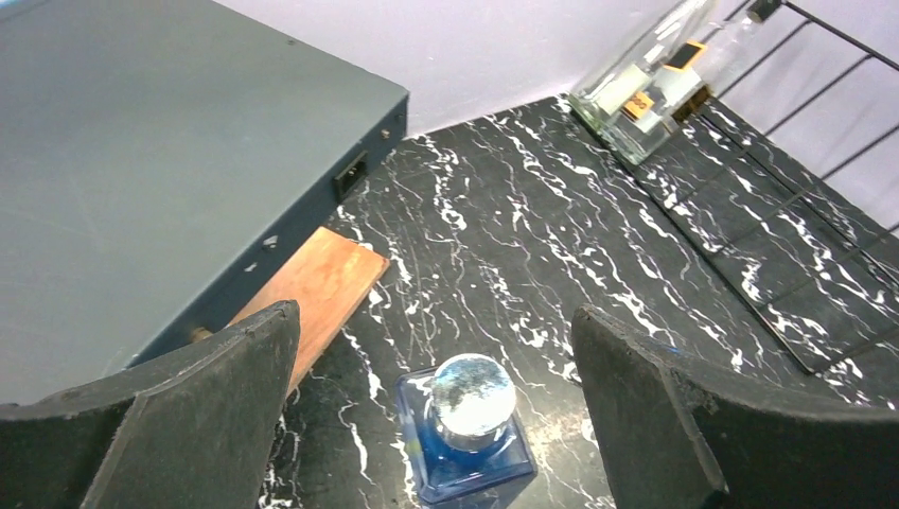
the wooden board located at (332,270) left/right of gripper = left
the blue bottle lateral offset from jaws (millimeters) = 11 to the right
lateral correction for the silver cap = right
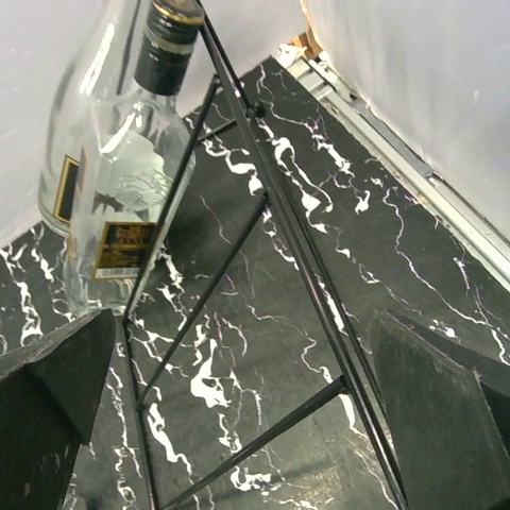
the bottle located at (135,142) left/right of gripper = left
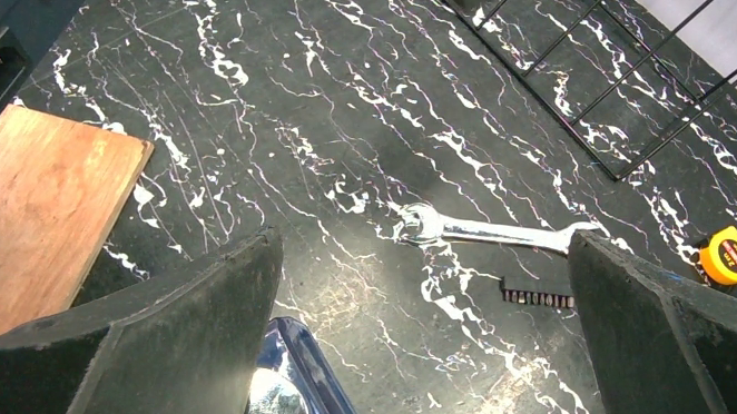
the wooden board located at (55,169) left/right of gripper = left
